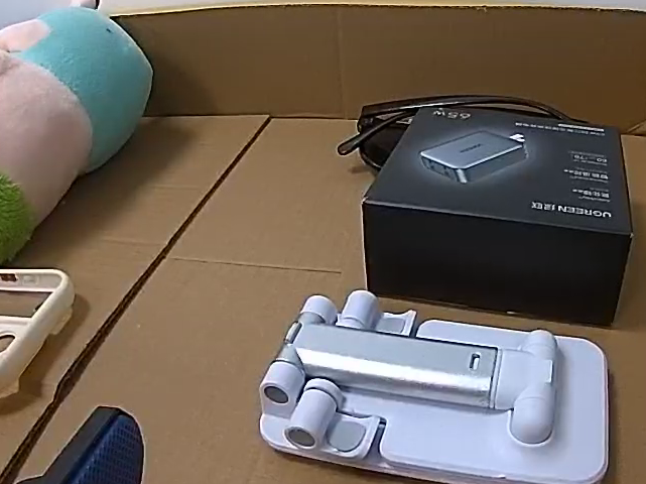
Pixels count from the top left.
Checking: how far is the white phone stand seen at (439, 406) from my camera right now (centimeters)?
It's 18.6 centimeters away.
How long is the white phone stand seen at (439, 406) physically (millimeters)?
Estimated 108 millimeters.
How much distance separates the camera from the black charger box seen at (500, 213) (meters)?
Depth: 0.224 meters.
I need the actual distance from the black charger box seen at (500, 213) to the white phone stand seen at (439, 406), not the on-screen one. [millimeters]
Roughly 76 millimeters in a straight line.
